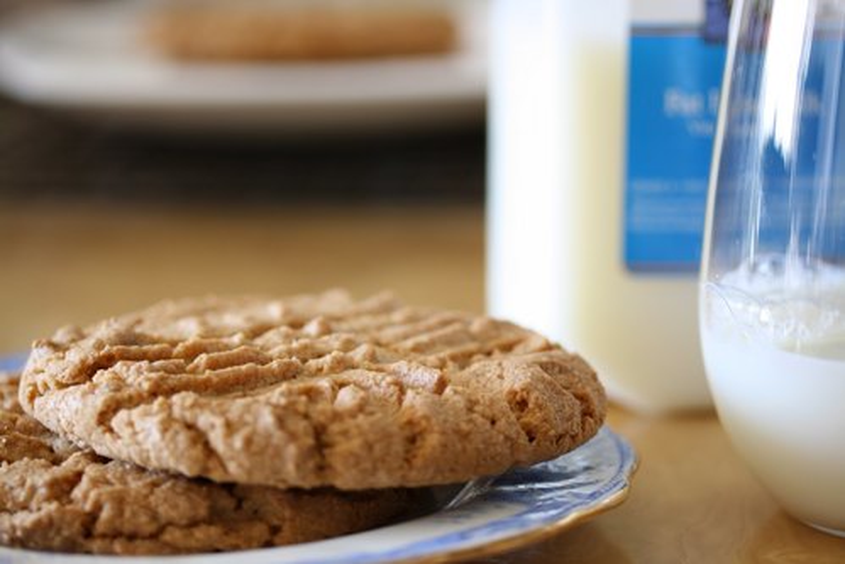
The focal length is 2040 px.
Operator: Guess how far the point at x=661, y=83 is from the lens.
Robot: 41.4 centimetres
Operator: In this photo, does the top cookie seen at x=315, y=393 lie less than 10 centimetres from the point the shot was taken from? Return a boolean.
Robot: False
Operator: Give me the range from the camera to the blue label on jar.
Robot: 41.4 centimetres
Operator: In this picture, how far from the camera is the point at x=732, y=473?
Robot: 37.7 centimetres
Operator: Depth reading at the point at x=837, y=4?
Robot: 34.5 centimetres
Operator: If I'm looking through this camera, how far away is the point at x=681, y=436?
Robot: 40.5 centimetres
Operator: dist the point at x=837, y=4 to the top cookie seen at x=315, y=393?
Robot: 11.4 centimetres
